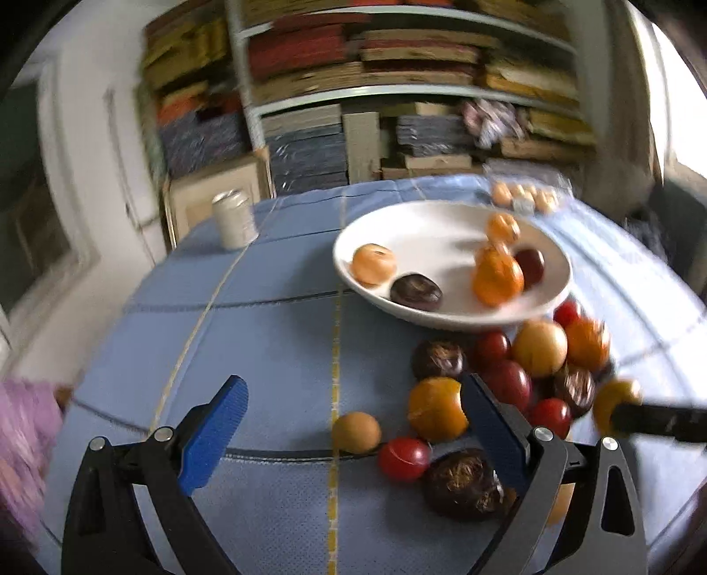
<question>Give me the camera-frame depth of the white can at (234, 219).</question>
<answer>I'd say 14.9 inches.</answer>
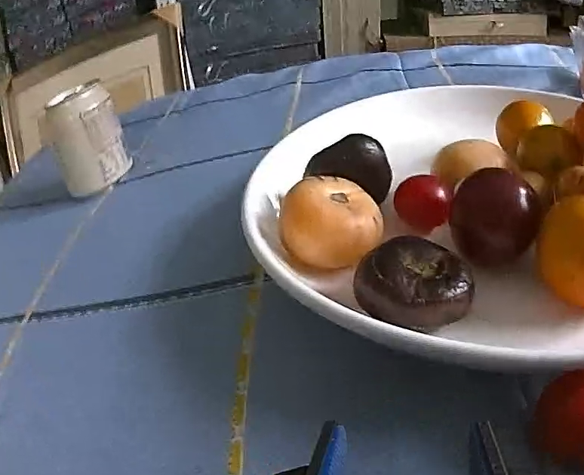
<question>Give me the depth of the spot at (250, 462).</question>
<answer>I'd say 5.9 inches.</answer>
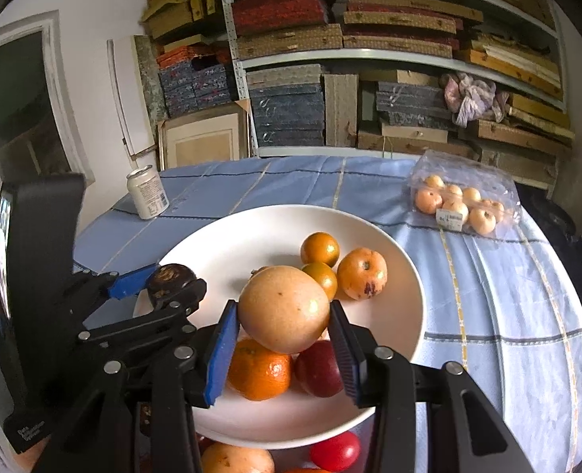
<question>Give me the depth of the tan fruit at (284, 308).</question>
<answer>I'd say 3.9 inches.</answer>
